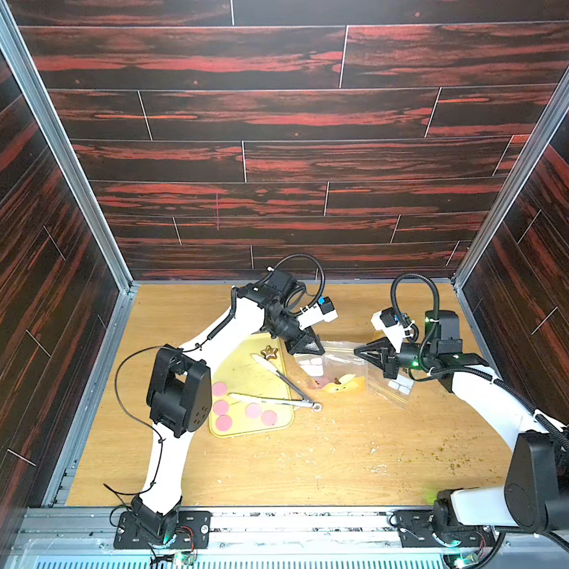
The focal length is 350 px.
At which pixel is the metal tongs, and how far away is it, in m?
(302, 401), 0.910 m
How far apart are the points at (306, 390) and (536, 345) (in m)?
0.599
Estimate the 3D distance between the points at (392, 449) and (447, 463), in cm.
13.2
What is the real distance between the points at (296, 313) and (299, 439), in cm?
33.2
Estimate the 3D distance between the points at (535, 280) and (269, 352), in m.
0.718
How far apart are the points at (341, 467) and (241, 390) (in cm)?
32.5
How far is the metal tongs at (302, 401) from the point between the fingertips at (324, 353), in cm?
15.3
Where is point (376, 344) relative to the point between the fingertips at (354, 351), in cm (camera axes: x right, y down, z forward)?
3.9, -2.1, -4.2
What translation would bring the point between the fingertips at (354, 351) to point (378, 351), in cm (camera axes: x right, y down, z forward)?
4.0, -0.6, -5.6
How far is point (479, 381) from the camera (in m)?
0.574
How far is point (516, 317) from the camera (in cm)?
95.6
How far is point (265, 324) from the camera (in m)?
0.695
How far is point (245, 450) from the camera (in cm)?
86.5
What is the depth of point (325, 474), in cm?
82.7
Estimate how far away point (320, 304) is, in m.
0.779
